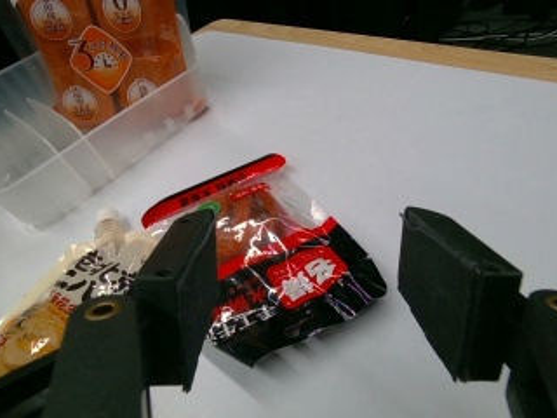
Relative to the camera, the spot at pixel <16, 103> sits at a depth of 0.38 meters.
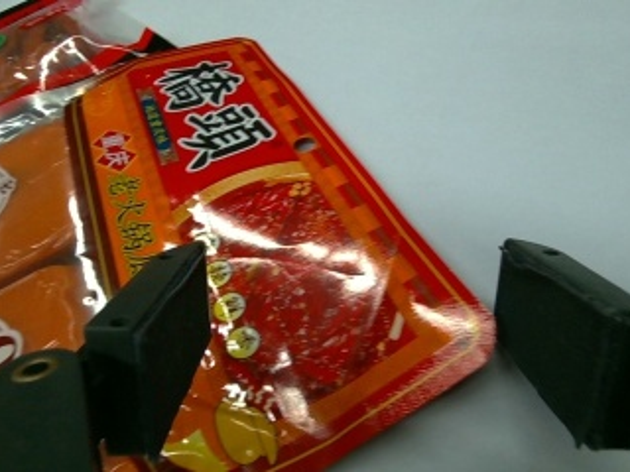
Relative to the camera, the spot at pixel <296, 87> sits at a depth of 0.17 meters.
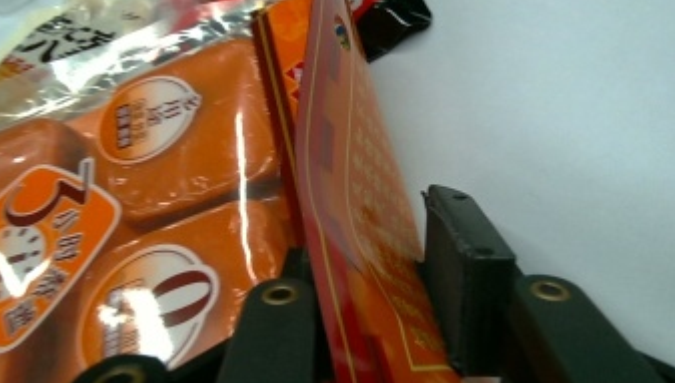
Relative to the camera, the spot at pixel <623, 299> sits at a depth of 0.10 meters.
